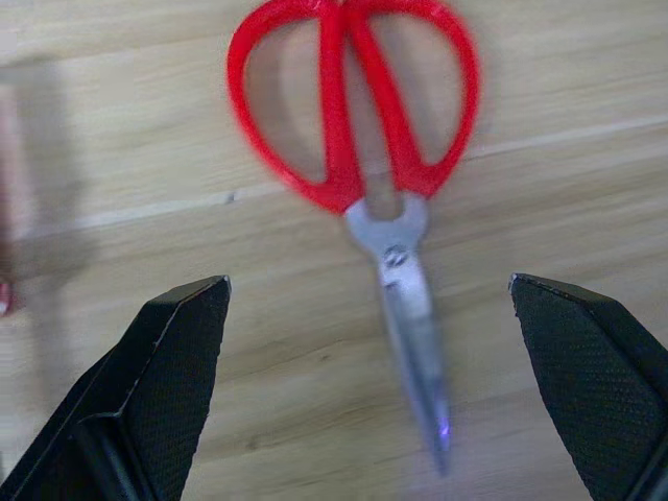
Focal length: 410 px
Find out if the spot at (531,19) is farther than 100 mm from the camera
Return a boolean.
True
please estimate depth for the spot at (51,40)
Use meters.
Estimated at 0.159 m.
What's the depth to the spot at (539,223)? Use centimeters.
About 14.3 cm.
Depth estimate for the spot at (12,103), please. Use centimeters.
It's about 15.2 cm away.
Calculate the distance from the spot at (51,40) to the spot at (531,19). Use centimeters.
Estimated: 19.3 cm.
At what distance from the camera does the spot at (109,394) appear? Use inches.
Approximately 2.4 in.
